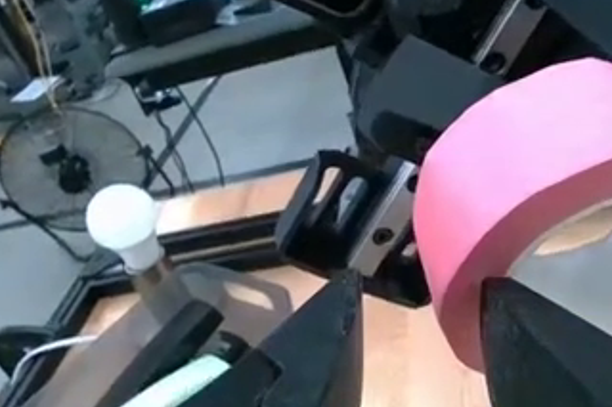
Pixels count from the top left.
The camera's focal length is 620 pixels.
If a hand at the photo's centre retreats from the red tape roll, does it go right or left?
left
Starting from the middle of the photo, should the arm slide right or left to touch the red tape roll?
right
